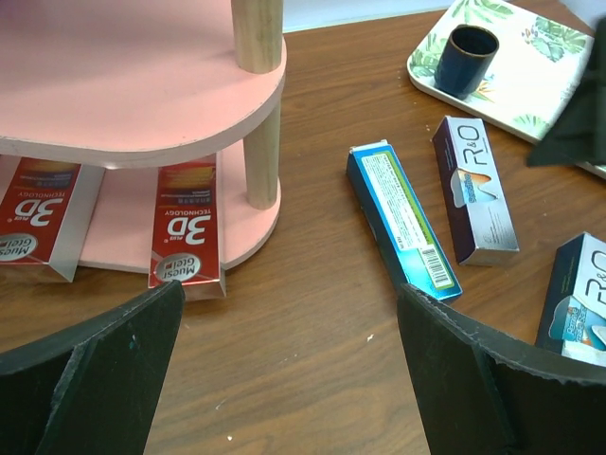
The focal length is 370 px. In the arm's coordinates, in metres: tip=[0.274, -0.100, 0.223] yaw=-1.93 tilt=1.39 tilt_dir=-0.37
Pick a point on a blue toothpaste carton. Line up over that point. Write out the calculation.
Blue toothpaste carton: pixel (573, 319)
Where the gripper would land: (281, 380)
Error right in the image ≈ 0.270 m
Error up in the image ≈ 0.048 m
Image right, in the arm's axes = (cos(yaw), sin(yaw)) = (cos(-1.93), sin(-1.93)) = (-0.352, -0.936)
Image up, in the arm's axes = (-sin(yaw), cos(yaw)) = (0.936, -0.352)
Move = error right * image right + error up * image up = 0.270 * (-0.352, -0.936) + 0.048 * (0.936, -0.352) = (-0.050, -0.270) m
New position = tip + move = (0.274, -0.100) + (-0.050, -0.270) = (0.224, -0.370) m
Distance to move = sqrt((-0.050)^2 + (-0.270)^2) = 0.275 m
Lined up before the move (within 0.02 m)? 0.275 >= 0.02, so no
